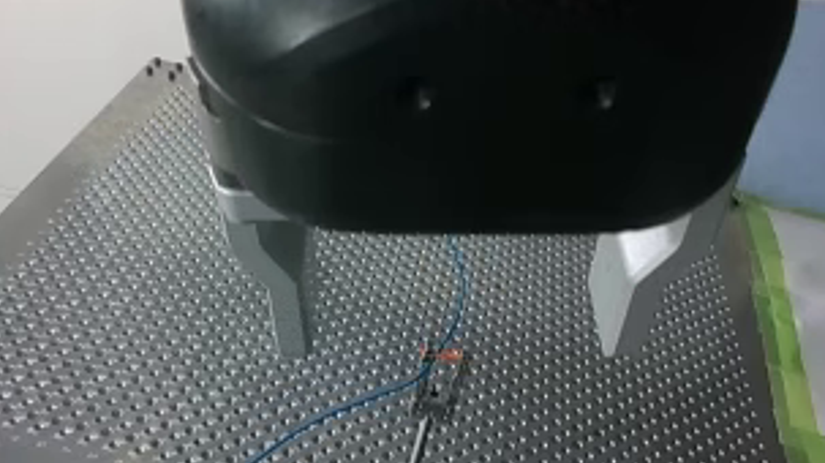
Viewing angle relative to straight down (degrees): 56
